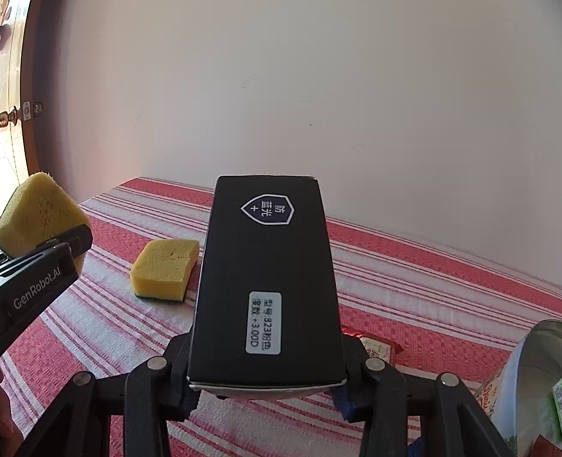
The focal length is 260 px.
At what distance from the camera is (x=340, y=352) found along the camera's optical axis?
7.6cm

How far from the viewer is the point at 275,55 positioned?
335 mm

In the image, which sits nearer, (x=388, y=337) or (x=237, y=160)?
(x=388, y=337)

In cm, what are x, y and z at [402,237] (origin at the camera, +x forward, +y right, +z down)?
(39.1, 19.4, 1.1)

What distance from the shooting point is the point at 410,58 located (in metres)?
0.276

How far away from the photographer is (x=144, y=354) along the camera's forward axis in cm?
16.7

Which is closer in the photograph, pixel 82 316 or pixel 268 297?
pixel 268 297

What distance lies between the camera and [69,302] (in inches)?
7.55

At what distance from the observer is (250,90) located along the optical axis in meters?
0.372

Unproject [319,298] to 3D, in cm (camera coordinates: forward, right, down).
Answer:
(8.8, 1.3, 2.4)

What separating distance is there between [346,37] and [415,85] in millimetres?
115

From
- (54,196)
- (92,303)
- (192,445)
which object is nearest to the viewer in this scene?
(192,445)

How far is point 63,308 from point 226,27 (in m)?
0.448

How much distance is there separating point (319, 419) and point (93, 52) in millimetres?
784

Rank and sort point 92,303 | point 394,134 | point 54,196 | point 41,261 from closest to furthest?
1. point 41,261
2. point 54,196
3. point 92,303
4. point 394,134

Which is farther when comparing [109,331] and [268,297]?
[109,331]

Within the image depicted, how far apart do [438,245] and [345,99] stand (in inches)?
10.52

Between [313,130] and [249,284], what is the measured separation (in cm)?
33.3

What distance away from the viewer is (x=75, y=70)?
0.445 meters

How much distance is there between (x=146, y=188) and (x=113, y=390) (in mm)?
461

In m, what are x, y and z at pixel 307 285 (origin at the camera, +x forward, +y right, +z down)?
(0.091, 0.009, 0.020)

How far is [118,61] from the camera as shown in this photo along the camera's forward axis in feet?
1.335

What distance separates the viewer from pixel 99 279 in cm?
23.0
